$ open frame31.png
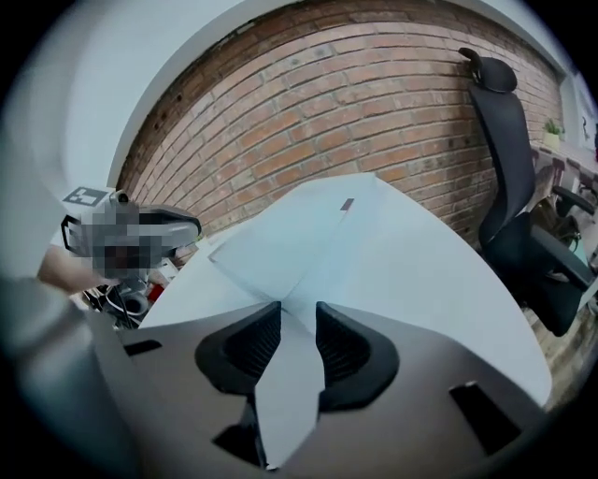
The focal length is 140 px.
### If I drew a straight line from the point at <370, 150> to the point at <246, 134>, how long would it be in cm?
43.0 cm

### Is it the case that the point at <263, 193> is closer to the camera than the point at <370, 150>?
Nope

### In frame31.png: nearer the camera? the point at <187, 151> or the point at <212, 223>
The point at <187, 151>

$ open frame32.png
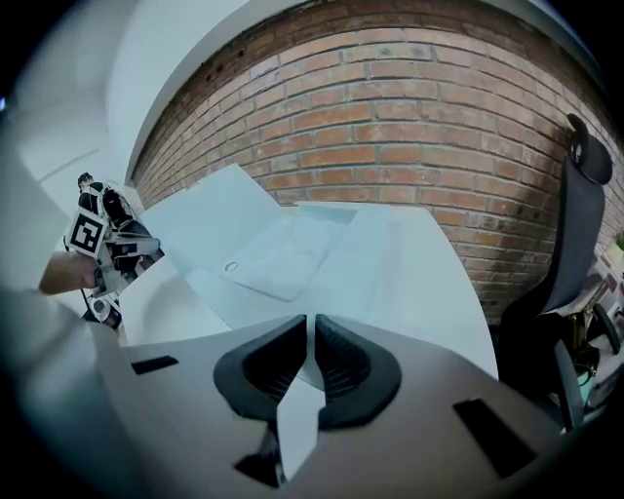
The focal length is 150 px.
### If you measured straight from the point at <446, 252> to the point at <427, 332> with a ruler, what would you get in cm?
16.6 cm

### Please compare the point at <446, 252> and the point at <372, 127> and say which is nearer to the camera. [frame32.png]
The point at <446, 252>

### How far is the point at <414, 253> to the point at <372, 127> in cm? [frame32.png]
34.2 cm

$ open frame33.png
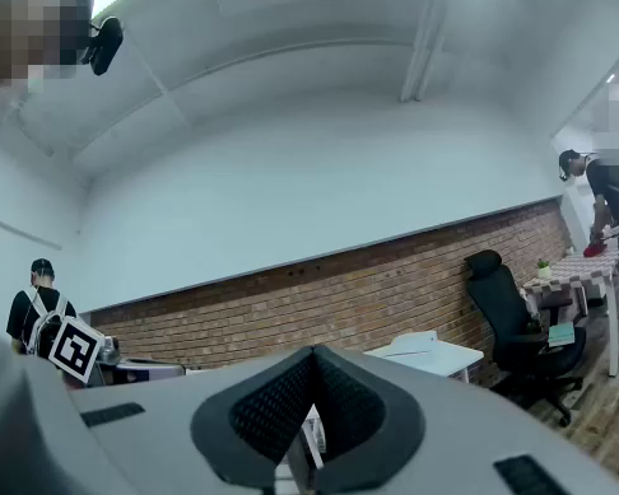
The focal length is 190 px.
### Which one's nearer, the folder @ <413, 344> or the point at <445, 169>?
The folder @ <413, 344>

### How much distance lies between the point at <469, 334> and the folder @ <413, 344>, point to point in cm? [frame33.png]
70.9 cm

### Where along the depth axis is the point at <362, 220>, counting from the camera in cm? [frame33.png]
121.3 cm

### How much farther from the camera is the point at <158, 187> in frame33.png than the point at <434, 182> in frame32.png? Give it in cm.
111.7 cm

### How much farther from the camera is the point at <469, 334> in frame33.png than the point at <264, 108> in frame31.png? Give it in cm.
68.4 cm

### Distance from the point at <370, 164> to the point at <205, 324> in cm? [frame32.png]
51.7 cm

